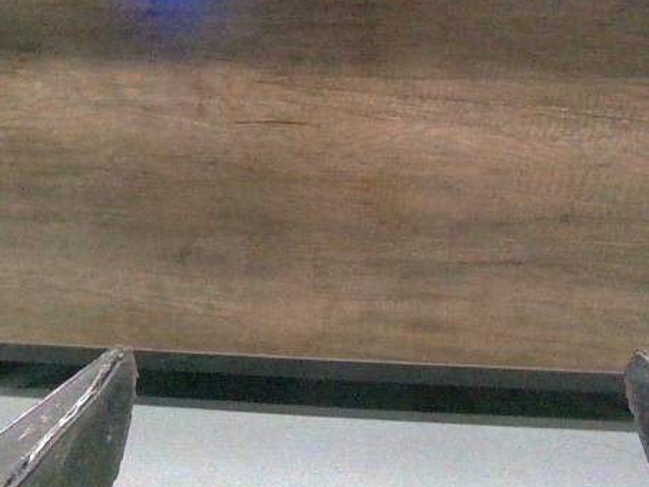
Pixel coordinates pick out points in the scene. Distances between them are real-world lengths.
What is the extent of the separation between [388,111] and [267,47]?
0.12 m

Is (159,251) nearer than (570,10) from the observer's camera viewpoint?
No

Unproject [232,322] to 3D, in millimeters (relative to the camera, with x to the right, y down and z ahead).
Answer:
(-104, 90, 649)

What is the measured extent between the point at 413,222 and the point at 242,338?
0.797ft

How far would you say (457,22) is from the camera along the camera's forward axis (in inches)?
18.21

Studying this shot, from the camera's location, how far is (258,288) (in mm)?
622

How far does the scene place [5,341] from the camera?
0.69 m

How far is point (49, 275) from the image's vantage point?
0.63 meters

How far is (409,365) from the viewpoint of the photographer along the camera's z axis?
2.186 ft

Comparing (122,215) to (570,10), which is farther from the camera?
(122,215)

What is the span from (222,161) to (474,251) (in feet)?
0.87

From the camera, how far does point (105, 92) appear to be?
20.36 inches

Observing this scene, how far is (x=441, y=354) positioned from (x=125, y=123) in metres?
0.42

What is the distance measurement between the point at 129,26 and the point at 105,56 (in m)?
0.04

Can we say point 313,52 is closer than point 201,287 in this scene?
Yes

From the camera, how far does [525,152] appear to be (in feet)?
1.69

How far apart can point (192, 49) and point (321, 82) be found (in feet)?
0.38

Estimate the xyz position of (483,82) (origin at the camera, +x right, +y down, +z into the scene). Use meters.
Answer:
(0.137, -0.139, 0.487)

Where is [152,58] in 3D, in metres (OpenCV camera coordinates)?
(-0.151, -0.163, 0.499)

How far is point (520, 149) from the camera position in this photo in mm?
514

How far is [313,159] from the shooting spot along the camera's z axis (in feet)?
1.76
